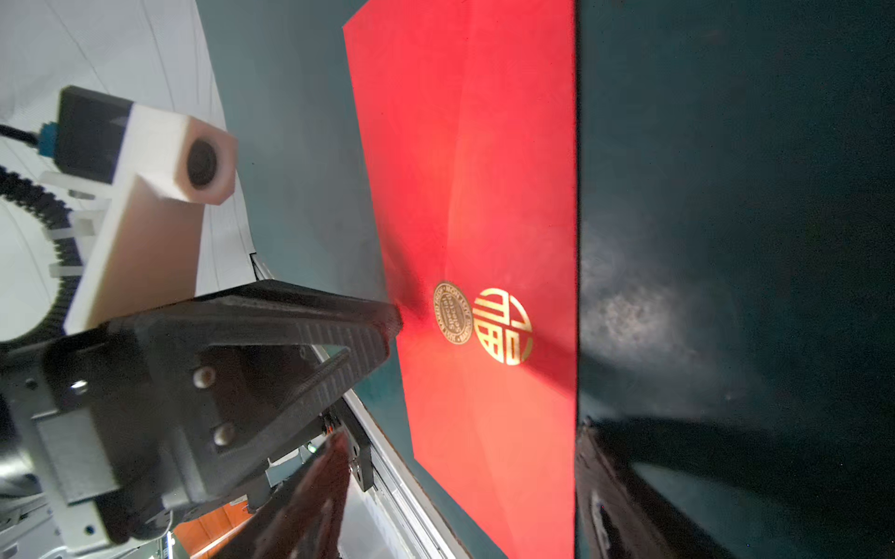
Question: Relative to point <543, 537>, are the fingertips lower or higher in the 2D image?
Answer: higher

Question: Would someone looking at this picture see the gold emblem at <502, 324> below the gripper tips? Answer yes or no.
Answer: no

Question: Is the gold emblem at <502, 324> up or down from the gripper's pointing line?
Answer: up

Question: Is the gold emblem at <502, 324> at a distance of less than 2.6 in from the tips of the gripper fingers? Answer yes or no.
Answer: yes

